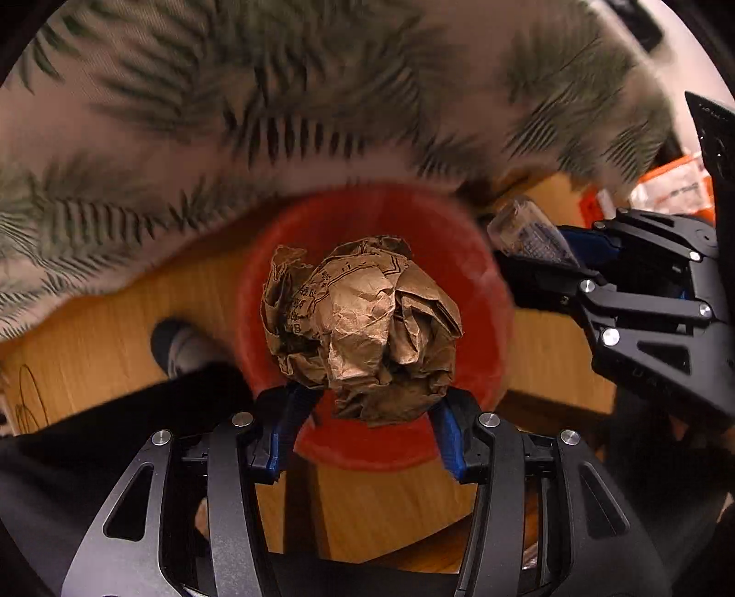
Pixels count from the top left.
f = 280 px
In the actual world, the brown paper ball at (362,331) is how far from the spot at pixel (381,86)? (in inches)
It may not be in the frame, in which case answer null.
Answer: 5.6 inches
Locate the fern-print cover with one point. It may not be in the frame, in which case answer null.
Answer: (275,115)
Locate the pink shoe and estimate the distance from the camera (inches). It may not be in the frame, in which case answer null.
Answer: null
